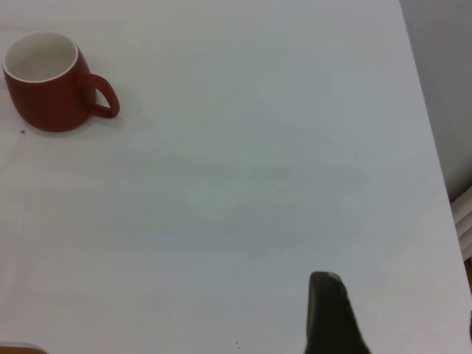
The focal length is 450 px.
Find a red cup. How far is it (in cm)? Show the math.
Pixel: (51, 80)
Opposite edges: (44, 32), (72, 128)
Size in the image = sqrt((72 - 44)^2 + (128 - 32)^2) = 100 px
True size ≈ 11.0 cm
Depth = focal length * true size / size in the image = 450 * 11.0 / 100 = 49.5 cm
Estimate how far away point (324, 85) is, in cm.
61.5
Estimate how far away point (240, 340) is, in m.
0.441
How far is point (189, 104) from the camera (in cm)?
58.4
